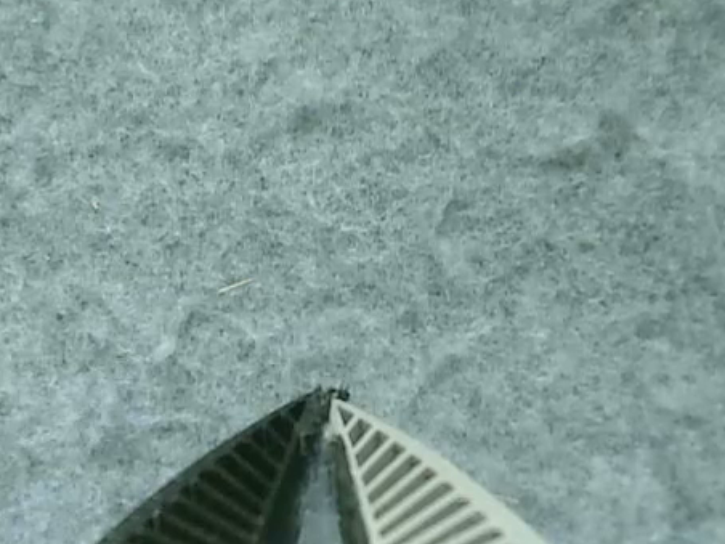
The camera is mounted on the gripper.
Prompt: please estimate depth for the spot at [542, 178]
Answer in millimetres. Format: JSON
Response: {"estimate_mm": 139}

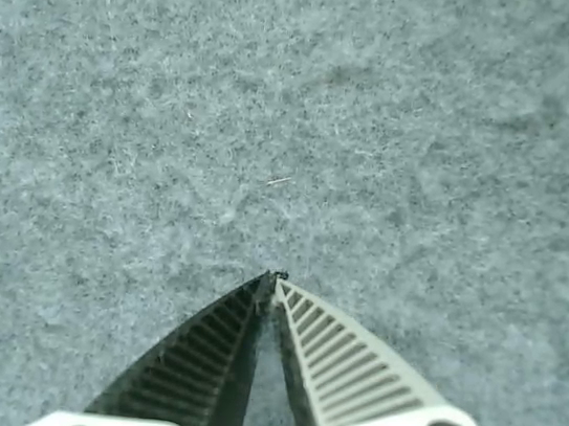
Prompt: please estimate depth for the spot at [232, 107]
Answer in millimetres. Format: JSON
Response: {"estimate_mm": 146}

